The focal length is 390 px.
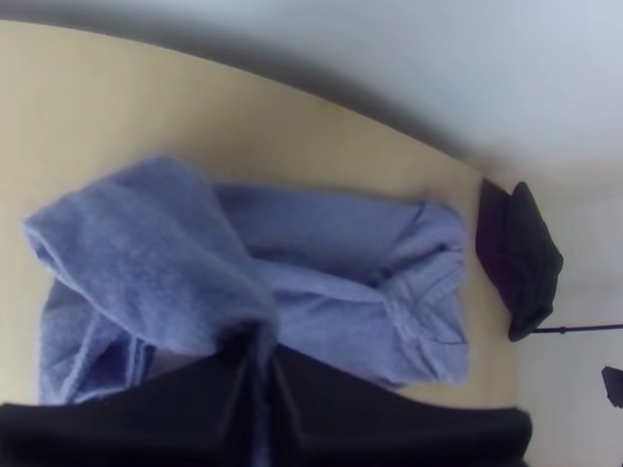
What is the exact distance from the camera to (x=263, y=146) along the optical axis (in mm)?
343

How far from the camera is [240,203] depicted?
0.293 m

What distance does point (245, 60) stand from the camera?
486 mm

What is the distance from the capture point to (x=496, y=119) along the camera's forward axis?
28.98 inches

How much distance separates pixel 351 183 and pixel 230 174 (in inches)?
6.13

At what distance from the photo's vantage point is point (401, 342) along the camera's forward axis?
1.352 ft

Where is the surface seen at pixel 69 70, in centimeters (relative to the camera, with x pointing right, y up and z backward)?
(-17.4, 12.5, -22.5)

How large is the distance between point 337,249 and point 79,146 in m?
0.239

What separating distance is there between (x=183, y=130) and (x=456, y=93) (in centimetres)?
52.6

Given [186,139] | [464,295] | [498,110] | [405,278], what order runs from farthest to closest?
1. [498,110]
2. [464,295]
3. [405,278]
4. [186,139]

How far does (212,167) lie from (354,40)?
303 mm

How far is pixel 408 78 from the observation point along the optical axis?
1.887 ft

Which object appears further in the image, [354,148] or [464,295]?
[464,295]

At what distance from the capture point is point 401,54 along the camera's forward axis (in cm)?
50.6

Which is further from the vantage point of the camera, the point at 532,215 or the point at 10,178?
the point at 532,215

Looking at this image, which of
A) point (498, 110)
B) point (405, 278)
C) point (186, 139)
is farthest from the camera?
point (498, 110)

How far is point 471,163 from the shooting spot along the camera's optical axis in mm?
1019

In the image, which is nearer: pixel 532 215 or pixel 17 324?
pixel 17 324

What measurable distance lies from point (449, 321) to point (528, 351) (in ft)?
5.357

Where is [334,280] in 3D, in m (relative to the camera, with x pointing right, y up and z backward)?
(0.020, -0.040, -0.326)

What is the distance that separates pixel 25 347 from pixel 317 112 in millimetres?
351

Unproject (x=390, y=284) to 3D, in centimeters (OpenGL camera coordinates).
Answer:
(8.6, -5.4, -40.6)

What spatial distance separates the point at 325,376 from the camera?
6.8 centimetres
